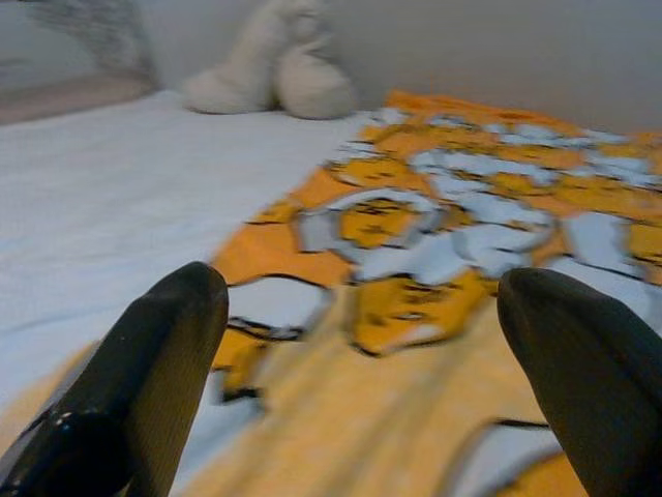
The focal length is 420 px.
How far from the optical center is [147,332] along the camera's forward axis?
0.221ft

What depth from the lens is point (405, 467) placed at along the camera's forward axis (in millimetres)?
230

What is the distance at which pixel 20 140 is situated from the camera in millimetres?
857

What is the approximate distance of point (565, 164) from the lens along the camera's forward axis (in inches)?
30.36

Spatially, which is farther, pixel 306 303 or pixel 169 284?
pixel 306 303

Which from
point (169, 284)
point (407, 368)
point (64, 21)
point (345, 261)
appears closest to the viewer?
point (169, 284)

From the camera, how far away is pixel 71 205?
58.4 cm

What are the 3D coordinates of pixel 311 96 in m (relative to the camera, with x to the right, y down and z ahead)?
(-0.045, -0.358, 1.020)

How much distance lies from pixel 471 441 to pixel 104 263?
392mm

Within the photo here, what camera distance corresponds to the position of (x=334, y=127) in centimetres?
96.9

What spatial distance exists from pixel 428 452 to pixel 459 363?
0.080 metres

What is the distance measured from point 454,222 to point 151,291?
471 millimetres

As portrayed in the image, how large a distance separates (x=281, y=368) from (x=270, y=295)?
98mm

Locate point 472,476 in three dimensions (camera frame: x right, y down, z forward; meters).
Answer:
(0.076, 0.123, 0.226)

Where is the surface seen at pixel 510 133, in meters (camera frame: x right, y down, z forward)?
(0.399, -0.249, 0.937)

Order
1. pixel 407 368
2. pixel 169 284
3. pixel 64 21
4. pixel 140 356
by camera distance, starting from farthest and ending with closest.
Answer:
pixel 64 21 → pixel 407 368 → pixel 169 284 → pixel 140 356

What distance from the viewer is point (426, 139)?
87.2 centimetres

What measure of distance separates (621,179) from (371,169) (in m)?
0.412

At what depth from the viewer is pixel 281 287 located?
0.384m

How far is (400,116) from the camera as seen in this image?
3.357 feet

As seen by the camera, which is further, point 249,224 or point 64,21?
point 64,21

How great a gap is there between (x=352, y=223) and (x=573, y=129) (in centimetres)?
77.6

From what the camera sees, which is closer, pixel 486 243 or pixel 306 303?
pixel 306 303
